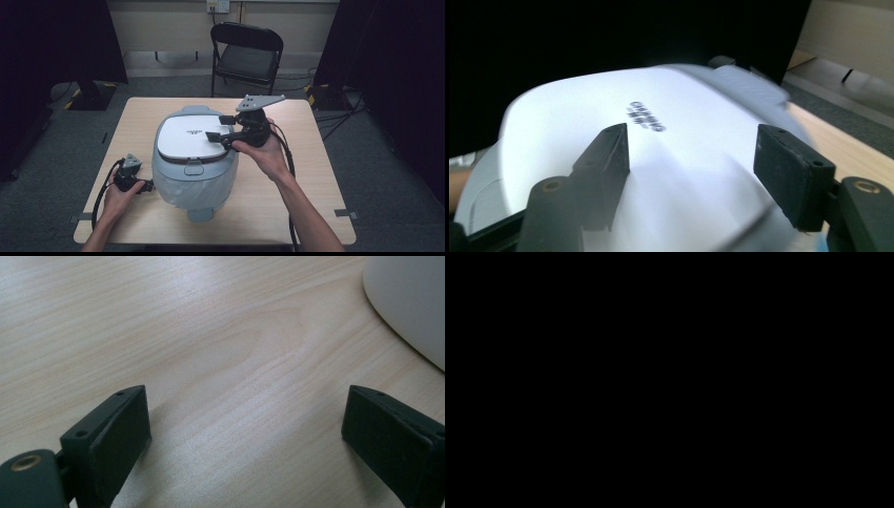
**Question:** Let me know the depth of the bin wall at pixel (x=410, y=303). [inches]
**Answer:** 4.6

**Question:** Can you estimate how far the bin wall at pixel (x=410, y=303) is from the point at (x=353, y=492) (inches)?
**Answer:** 3.9

**Question:** I need to know: is the point at (x=275, y=315) nearer the camera than the point at (x=353, y=492) is? Answer yes or no.
**Answer:** no

